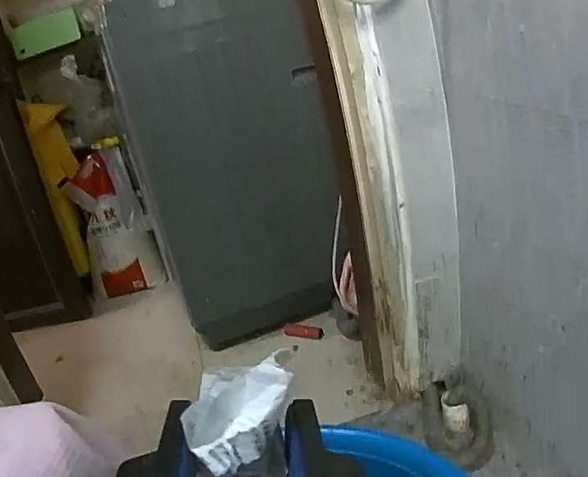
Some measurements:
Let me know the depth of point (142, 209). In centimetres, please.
Roughly 159.0 cm
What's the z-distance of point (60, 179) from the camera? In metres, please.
Roughly 1.475 m
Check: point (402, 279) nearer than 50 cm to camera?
No
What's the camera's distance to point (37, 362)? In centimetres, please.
Roughly 131.1 cm
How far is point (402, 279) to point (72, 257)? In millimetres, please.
Roughly 1134 mm
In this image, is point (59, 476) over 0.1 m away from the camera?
Yes
